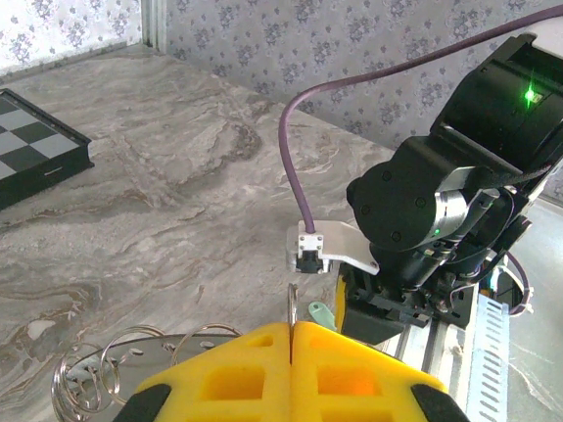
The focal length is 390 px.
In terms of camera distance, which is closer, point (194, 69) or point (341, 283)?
point (341, 283)

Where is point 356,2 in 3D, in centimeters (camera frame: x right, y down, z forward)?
(13.8, -38.3, 69.1)

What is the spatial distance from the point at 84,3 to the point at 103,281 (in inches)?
24.41

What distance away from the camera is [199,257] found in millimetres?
446

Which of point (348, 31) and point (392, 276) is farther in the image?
point (348, 31)

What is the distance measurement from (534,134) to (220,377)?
0.817 feet

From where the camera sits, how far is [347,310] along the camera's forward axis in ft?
1.080

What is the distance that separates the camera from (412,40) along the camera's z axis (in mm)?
682

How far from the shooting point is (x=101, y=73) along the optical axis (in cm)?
71.9

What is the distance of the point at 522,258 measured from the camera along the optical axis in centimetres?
55.9

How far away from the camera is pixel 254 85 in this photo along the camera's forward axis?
2.894 feet

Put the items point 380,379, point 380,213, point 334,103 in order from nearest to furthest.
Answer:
point 380,379
point 380,213
point 334,103

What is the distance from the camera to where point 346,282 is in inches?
13.71

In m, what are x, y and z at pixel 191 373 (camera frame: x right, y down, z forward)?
(-0.016, 0.029, 0.069)

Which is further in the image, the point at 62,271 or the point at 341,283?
the point at 62,271

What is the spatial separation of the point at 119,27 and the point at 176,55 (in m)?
0.142

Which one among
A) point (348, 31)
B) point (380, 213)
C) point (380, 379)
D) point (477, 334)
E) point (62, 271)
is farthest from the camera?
point (348, 31)

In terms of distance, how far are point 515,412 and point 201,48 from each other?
0.885 meters

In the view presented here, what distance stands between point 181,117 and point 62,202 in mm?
265

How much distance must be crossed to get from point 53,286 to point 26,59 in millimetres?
518

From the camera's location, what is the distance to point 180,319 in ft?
1.260

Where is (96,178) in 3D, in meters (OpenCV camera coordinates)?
(-0.245, -0.043, 0.507)

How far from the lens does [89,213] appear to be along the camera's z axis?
46.0 centimetres
